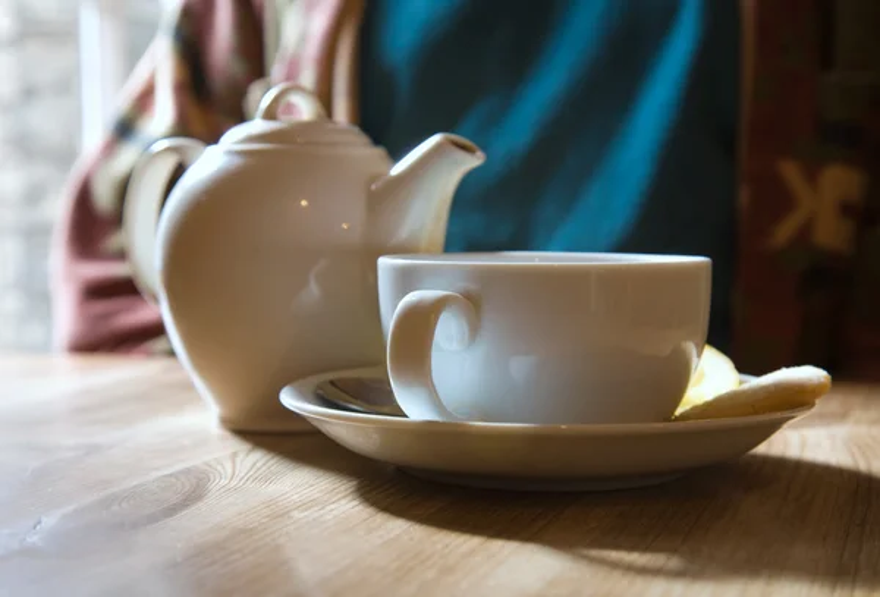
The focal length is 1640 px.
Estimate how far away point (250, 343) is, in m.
0.57
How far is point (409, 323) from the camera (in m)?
0.47
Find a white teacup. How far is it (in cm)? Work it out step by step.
Location: (543, 335)
Opposite edges: (387, 335), (704, 332)
Apparent span = √((704 - 387)² + (335 - 332)²) = 317 px
True span ≈ 9.3 cm
Depth = focal length · true span / apparent span = 1640 · 9.3 / 317 = 48.1 cm
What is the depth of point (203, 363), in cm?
57.3
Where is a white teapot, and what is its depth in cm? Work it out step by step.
Location: (279, 248)
Opposite edges: (173, 342), (446, 134)
Apparent span = √((446 - 173)² + (342 - 134)²) = 343 px
True span ≈ 12.0 cm
Depth = focal length · true span / apparent span = 1640 · 12.0 / 343 = 57.4 cm
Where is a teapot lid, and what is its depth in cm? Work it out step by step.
Location: (294, 129)
Opposite edges: (229, 129), (371, 141)
Apparent span = √((371 - 229)² + (141 - 129)²) = 143 px
True span ≈ 5.1 cm
Depth = focal length · true span / apparent span = 1640 · 5.1 / 143 = 58.5 cm
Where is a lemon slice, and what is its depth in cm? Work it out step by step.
Location: (710, 379)
Opposite edges: (676, 414), (728, 358)
Apparent span = √((728 - 676)² + (414 - 358)²) = 76 px
True span ≈ 2.6 cm
Depth = focal length · true span / apparent span = 1640 · 2.6 / 76 = 56.1 cm
